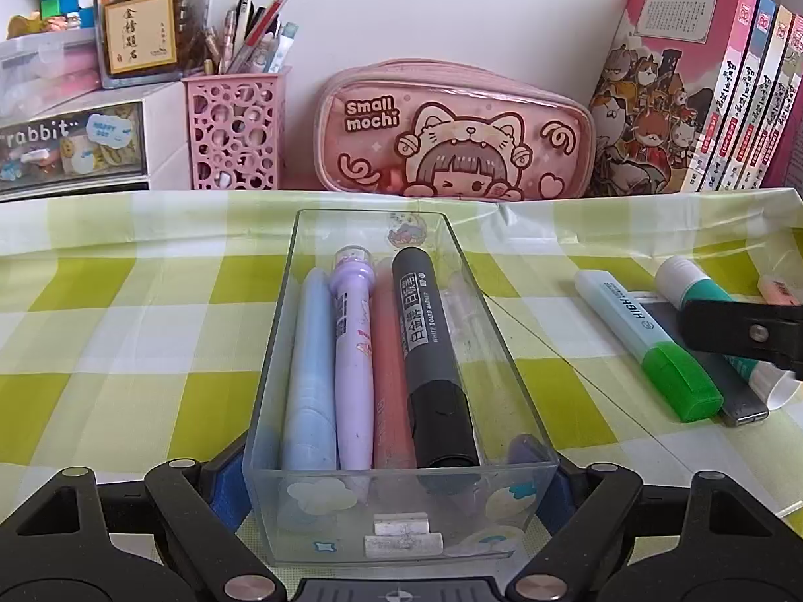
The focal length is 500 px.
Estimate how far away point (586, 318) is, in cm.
25.4
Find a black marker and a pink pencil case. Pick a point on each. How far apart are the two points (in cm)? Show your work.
Black marker: pixel (430, 358), depth ≈ 16.2 cm
Pink pencil case: pixel (453, 134), depth ≈ 33.9 cm
Gap across the image ≈ 15.4 cm
Depth gap = 33.9 − 16.2 = 17.7 cm
Total distance = √(gap across the image² + depth gap²) = √(15.4² + 17.7²) = 23.5 cm
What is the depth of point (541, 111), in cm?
34.2
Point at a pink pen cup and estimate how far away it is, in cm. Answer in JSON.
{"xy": [238, 137], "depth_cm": 34.3}
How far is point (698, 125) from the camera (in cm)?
28.4
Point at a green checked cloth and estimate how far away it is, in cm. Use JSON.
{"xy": [70, 345], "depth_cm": 20.0}
